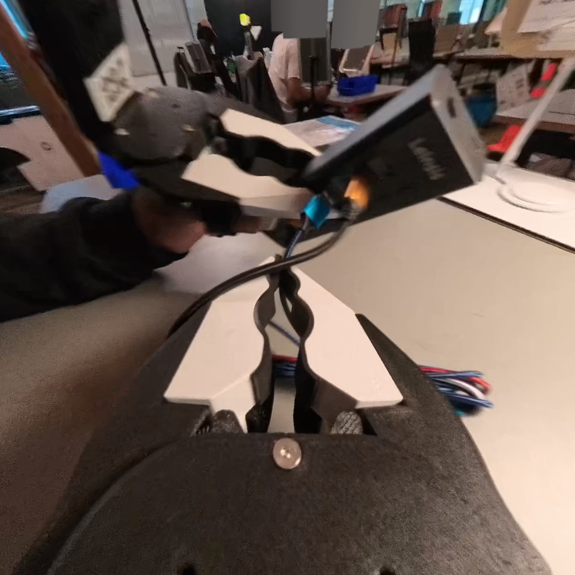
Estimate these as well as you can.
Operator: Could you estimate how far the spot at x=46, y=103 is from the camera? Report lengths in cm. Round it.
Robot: Somewhere near 196 centimetres.
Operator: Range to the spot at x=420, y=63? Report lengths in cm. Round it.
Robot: It's about 301 centimetres away.
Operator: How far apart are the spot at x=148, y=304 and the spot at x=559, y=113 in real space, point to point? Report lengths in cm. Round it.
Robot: Around 190 centimetres, point to point.
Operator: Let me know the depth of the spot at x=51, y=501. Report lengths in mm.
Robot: The camera is 149 millimetres from the spot at x=51, y=501.
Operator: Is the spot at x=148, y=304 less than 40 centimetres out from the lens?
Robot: yes
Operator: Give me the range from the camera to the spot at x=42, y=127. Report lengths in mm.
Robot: Around 2674 millimetres.
